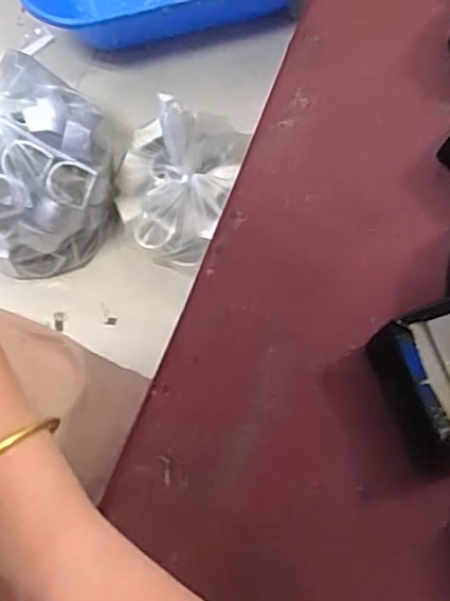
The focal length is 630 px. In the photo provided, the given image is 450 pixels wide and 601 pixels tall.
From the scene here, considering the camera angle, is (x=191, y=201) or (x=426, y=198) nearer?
(x=426, y=198)

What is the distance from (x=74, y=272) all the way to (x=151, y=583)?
2.926 feet

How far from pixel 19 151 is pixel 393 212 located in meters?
0.770

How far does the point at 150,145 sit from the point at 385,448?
2.678ft

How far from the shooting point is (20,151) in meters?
0.953

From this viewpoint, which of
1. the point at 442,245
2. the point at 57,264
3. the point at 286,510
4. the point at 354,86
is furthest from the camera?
the point at 57,264

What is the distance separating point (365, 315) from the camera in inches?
11.70

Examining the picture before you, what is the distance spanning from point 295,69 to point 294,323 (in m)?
0.155

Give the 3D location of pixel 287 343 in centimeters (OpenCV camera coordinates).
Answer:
(2.9, 2.0, 29.6)

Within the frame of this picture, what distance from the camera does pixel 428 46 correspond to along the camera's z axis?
0.352m

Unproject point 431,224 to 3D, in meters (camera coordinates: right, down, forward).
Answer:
(0.103, -0.038, 0.309)

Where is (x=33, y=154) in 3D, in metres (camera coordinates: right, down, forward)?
(-0.282, -0.217, 0.951)

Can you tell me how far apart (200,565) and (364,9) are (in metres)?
0.311

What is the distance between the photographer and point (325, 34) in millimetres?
363

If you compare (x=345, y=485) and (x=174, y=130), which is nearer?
(x=345, y=485)

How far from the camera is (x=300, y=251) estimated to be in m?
0.309

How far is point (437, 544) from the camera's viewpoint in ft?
0.855

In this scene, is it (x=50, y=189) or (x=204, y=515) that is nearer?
(x=204, y=515)

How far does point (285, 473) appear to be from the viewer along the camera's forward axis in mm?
276

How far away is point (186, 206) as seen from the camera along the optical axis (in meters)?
0.989

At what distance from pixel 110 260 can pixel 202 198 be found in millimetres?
200

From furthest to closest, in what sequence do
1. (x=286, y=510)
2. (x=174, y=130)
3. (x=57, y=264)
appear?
(x=57, y=264) > (x=174, y=130) > (x=286, y=510)

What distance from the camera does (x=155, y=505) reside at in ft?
0.900
